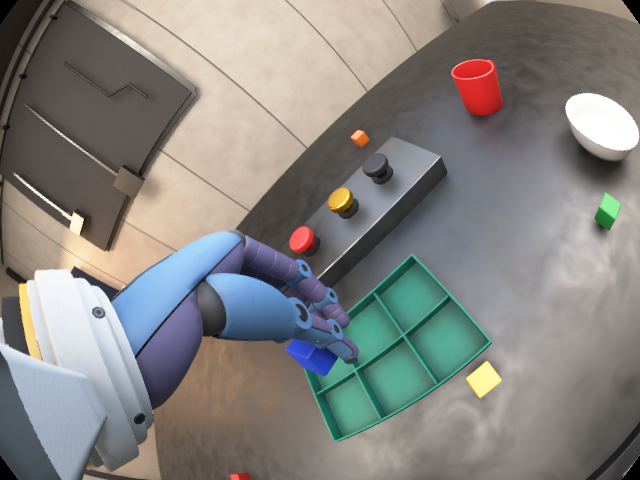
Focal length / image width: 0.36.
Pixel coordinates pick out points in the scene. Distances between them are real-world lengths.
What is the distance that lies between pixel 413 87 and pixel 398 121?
0.520 ft

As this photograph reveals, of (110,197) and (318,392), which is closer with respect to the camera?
(318,392)

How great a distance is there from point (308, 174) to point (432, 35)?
71.98 inches

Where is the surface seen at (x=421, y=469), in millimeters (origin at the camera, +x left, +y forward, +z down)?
(-114, 151, 258)

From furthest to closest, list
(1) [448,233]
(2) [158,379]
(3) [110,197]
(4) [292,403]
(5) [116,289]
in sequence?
(5) [116,289]
(3) [110,197]
(4) [292,403]
(1) [448,233]
(2) [158,379]

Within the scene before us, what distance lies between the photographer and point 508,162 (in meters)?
0.255

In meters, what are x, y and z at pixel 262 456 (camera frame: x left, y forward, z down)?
(0.102, 0.276, 0.383)

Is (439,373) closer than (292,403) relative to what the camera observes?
Yes

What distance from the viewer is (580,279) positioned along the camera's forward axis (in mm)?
135

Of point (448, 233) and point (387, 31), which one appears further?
point (387, 31)

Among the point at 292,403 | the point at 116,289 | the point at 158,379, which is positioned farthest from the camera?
the point at 116,289

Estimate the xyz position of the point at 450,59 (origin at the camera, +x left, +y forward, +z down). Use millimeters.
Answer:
(-381, 457, -527)

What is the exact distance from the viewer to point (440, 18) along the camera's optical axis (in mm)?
1098

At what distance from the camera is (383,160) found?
329mm

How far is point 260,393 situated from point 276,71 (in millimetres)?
1510

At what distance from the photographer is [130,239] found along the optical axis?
133.1 centimetres

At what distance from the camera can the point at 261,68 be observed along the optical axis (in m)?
1.081

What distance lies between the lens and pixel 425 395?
190 millimetres

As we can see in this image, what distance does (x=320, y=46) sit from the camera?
3.602ft

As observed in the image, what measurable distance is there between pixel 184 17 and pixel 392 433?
5.854 ft

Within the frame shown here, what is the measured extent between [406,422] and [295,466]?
0.653ft

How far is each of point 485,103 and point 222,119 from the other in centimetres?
134.3

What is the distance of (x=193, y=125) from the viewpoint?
113.2cm
